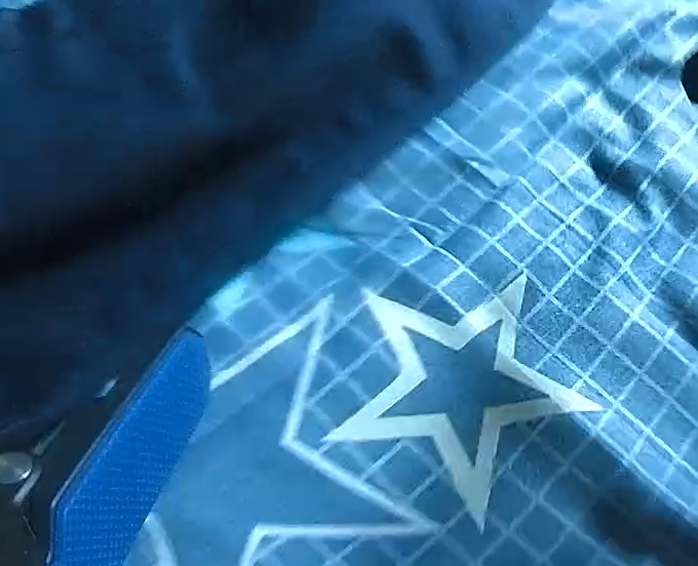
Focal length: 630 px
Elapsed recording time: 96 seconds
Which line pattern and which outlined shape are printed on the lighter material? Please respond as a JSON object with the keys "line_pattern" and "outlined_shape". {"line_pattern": "grid", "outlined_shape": "star"}
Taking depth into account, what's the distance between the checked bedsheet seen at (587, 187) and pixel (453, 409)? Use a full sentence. distance from the checked bedsheet seen at (587, 187) to pixel (453, 409) is roughly 9.2 centimeters
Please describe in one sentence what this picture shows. The picture shows a light blue fabric printed with a grid and star outlines, partly covered by a dark blue cloth-like area at the upper left, with a blue textured gripper finger at the lower left.
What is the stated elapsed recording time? 96 seconds
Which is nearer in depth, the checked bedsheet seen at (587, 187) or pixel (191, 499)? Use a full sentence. In the depth comparison of the checked bedsheet seen at (587, 187) and pixel (191, 499), the closer one is pixel (191, 499).
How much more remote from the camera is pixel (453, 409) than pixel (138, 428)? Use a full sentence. Compared with pixel (138, 428), pixel (453, 409) is farther from the lens by 8.7 centimeters.
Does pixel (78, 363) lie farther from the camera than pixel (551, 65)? No.
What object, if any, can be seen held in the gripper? No held object is visible.
